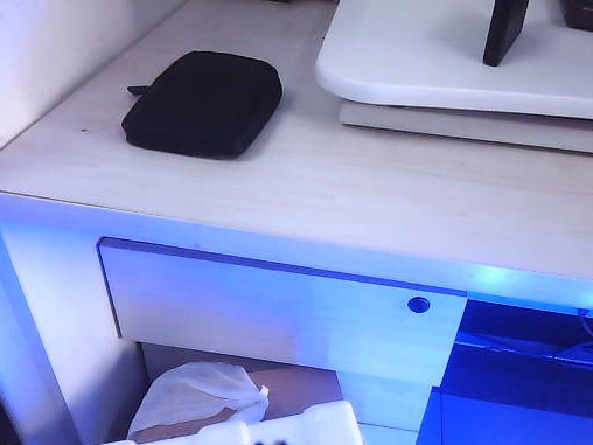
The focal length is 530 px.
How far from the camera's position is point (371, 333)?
1.870 ft

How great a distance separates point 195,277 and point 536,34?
1.407 ft

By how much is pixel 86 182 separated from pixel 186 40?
1.004ft

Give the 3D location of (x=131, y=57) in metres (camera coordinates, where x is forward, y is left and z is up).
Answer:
(0.579, 0.173, 0.173)

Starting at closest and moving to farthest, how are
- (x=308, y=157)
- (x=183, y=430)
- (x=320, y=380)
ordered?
(x=308, y=157) → (x=183, y=430) → (x=320, y=380)

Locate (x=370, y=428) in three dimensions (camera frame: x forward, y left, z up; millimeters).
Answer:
(713, -102, -282)

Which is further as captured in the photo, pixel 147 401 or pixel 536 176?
pixel 147 401

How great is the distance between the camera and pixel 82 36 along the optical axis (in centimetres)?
51.6

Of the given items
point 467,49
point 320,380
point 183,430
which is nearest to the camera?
point 467,49

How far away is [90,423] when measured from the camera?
0.59m

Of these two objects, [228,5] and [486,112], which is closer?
[486,112]

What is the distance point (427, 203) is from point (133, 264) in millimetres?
328

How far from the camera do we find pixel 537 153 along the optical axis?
1.500 ft

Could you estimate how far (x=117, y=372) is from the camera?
0.65 meters

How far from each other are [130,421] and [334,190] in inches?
18.91

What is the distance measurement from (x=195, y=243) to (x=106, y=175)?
89 millimetres

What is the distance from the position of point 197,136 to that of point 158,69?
0.18 m

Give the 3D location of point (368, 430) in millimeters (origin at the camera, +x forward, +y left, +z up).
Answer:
(717, -99, -287)

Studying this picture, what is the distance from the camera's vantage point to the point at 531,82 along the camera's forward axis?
0.43 m

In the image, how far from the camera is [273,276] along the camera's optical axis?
0.54 meters

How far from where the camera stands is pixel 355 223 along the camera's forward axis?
1.211ft

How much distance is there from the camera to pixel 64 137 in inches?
17.24

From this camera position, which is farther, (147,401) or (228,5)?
(228,5)
